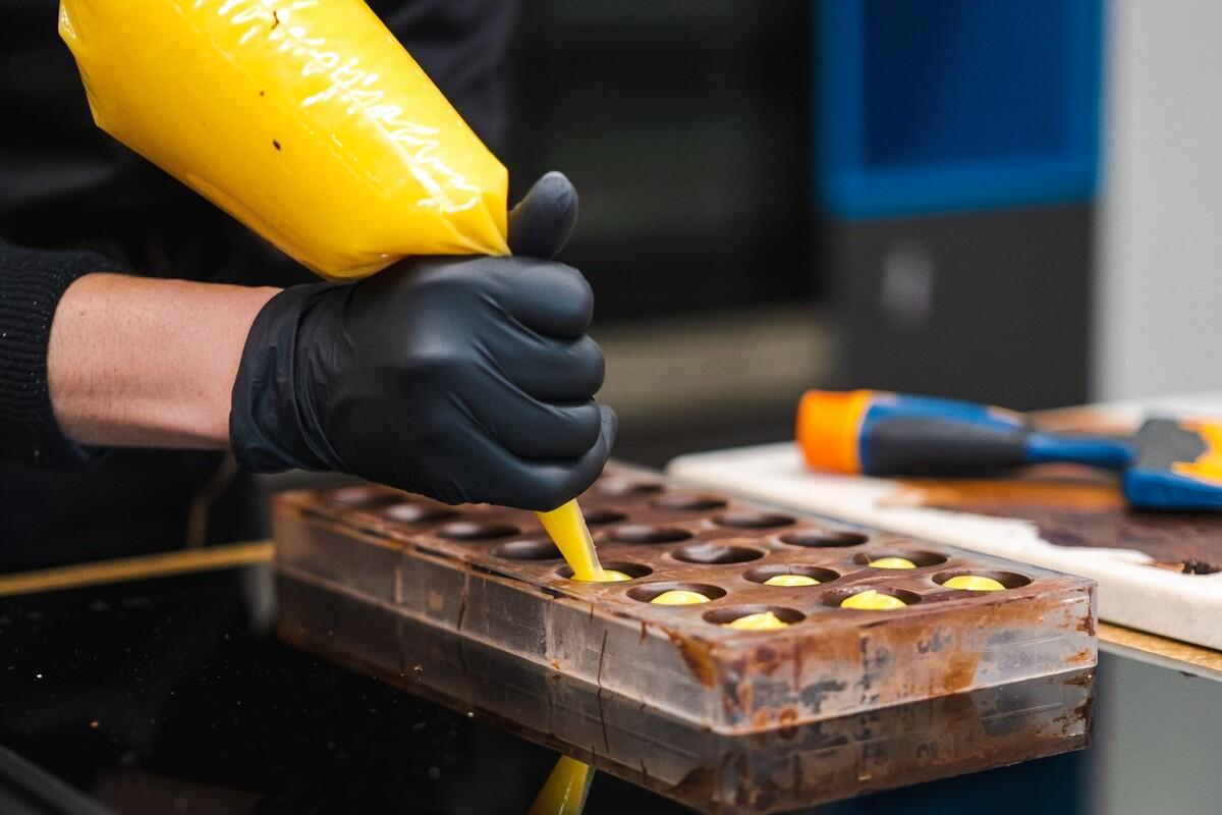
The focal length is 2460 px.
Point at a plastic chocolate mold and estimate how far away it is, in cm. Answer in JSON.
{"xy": [696, 638], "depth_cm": 65.9}
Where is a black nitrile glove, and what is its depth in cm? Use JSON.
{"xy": [435, 372], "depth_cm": 70.1}
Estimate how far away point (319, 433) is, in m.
0.74
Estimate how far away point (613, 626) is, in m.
0.69
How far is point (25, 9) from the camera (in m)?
0.89
